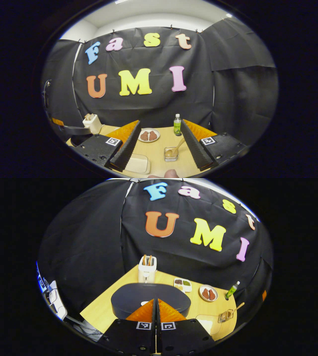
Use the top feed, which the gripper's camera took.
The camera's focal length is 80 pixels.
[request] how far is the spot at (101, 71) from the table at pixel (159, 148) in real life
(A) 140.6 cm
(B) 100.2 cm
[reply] B
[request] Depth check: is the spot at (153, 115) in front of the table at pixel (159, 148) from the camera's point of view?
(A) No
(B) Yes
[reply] A
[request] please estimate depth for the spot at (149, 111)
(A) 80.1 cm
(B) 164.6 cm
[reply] A
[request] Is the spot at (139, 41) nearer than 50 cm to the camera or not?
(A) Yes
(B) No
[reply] B
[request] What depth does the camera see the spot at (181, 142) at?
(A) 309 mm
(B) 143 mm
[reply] A
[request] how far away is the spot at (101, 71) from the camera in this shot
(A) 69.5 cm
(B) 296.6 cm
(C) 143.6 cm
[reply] A
